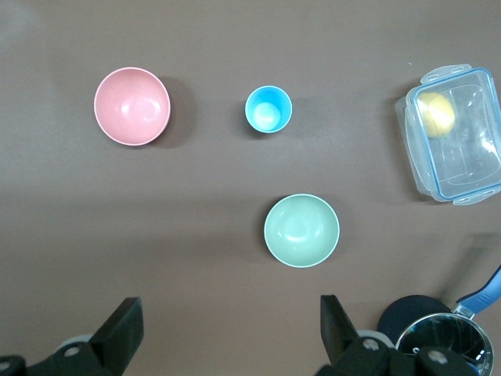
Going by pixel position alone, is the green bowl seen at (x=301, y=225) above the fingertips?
Yes.
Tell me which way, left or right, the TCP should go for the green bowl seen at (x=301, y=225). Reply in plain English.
Right, no doubt.
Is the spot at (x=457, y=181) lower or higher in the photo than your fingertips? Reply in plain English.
The spot at (x=457, y=181) is higher in the photo.
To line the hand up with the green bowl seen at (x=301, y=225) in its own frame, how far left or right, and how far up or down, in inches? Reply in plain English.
You'd move 4.4 inches right and 2.4 inches down.
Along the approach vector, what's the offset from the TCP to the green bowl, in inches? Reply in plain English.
Something like 16.6 inches.
